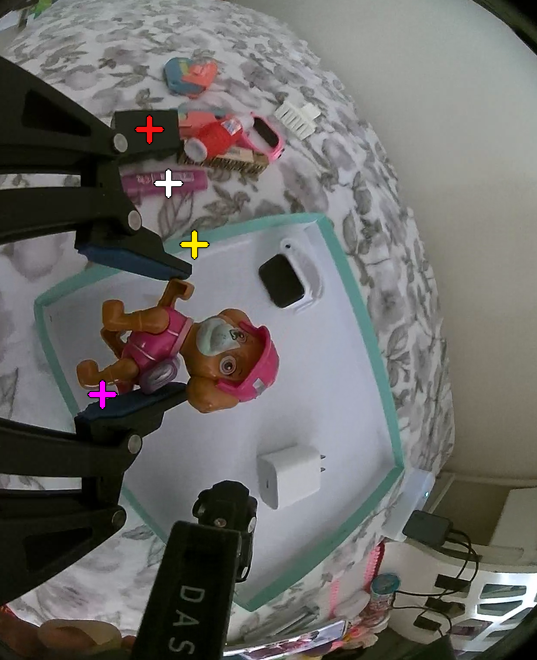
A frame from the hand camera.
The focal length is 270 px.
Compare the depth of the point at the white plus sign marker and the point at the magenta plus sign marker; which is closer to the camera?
the point at the magenta plus sign marker
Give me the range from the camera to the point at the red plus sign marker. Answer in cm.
13.8 cm
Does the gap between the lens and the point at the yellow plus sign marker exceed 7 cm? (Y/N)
Y
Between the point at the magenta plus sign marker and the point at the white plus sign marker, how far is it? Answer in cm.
15.5 cm
